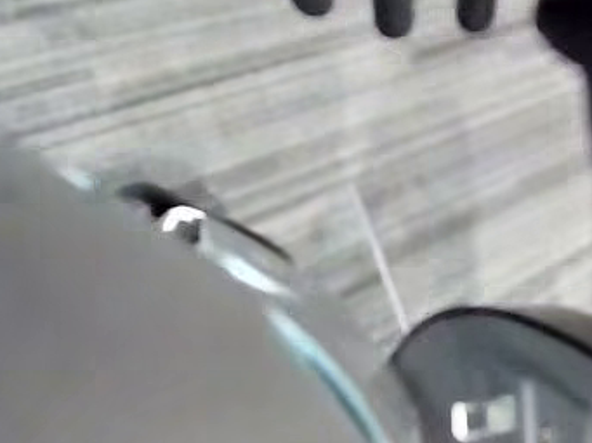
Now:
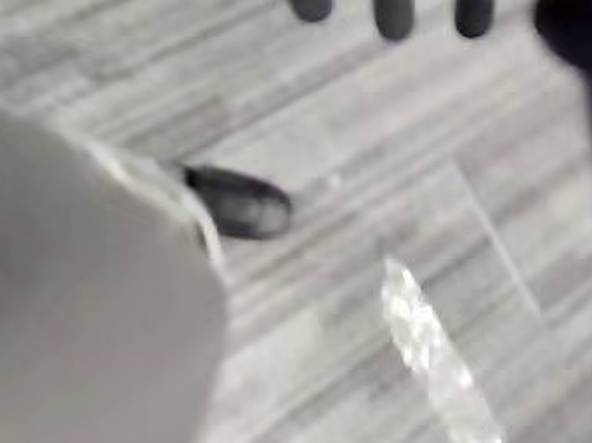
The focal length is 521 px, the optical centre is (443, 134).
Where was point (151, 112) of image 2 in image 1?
[3, 75]
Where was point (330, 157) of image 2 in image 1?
[213, 161]
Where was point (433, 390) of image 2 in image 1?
hidden
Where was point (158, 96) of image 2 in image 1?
[16, 58]
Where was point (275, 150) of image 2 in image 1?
[148, 142]
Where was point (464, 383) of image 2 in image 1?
hidden
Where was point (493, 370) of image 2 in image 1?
hidden
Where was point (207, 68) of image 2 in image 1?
[84, 38]
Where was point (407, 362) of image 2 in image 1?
hidden
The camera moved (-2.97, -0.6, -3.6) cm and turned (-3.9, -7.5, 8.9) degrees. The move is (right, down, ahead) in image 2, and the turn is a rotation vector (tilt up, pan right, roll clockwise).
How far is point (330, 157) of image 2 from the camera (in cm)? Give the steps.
Match in image 1: (213, 161)
Lens distortion: small
Without the rotation = (213, 161) rotated by (3.9, 7.5, -8.9) degrees = (295, 154)
Shift in x = 295 − 330 = -35 px
Pixels from centre = 295 − 443 = -148 px
Depth = (focal length × move right − pixels from centre × move ahead) / shift = (521 × (-2.97) − (-148) × (-3.6)) / (-35) = (-1547.37 − 532.8) / (-35) = -2080.17 / (-35) = 59.4 cm
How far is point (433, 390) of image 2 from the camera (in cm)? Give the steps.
Match in image 1: hidden, so can't triangulate
Estimated depth ≈ 60.0 cm
